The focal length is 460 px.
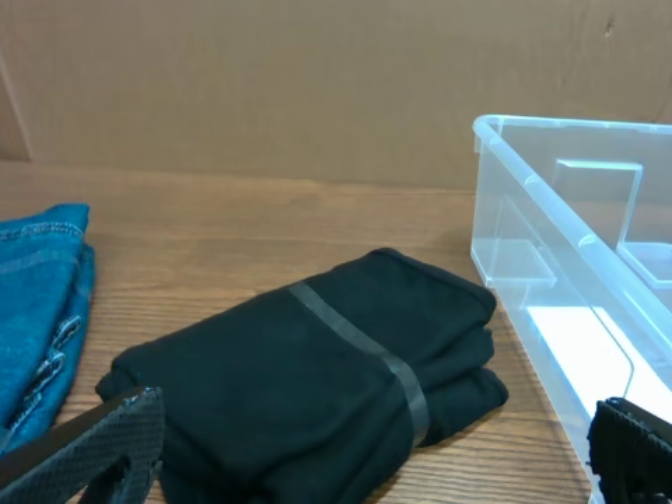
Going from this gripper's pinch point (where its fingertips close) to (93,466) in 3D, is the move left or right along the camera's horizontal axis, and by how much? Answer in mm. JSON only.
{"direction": "left", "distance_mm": 47}

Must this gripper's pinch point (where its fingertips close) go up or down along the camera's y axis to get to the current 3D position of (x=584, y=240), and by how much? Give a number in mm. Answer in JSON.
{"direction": "up", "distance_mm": 40}

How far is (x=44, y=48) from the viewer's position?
567 mm

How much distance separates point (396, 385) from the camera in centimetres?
25.8

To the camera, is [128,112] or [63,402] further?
[128,112]

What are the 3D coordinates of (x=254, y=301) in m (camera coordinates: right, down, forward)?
(-0.057, 0.035, 0.332)

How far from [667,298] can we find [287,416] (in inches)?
14.81

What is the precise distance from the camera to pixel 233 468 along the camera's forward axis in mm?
203

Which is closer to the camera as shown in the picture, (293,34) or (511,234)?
(511,234)

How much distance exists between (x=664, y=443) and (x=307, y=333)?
0.244 m

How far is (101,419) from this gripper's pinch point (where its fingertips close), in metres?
0.050

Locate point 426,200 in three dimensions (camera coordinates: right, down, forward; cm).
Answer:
(11.6, -6.5, 57.3)

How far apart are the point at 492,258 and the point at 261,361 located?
0.753 feet

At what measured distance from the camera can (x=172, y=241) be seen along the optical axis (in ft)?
1.563

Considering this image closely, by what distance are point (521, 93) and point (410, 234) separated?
0.775 feet

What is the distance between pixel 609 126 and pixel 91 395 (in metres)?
0.480

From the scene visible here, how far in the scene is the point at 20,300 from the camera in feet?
1.047

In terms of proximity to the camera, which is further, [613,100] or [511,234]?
[613,100]

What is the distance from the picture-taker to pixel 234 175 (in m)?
0.622

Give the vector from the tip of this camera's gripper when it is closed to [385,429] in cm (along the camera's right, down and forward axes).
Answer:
(1.8, 6.1, 14.7)

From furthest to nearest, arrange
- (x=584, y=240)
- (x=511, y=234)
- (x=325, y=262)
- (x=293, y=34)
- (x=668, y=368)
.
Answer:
(x=293, y=34) > (x=325, y=262) > (x=511, y=234) > (x=584, y=240) > (x=668, y=368)

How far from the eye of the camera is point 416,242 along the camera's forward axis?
48.2cm

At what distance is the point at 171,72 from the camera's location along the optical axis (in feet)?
1.859

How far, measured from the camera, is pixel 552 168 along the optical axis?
0.429 m

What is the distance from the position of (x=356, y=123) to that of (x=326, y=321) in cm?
34.1

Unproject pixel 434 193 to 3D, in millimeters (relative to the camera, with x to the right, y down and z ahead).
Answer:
(131, -77, 591)

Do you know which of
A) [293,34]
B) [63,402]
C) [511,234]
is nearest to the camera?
[63,402]
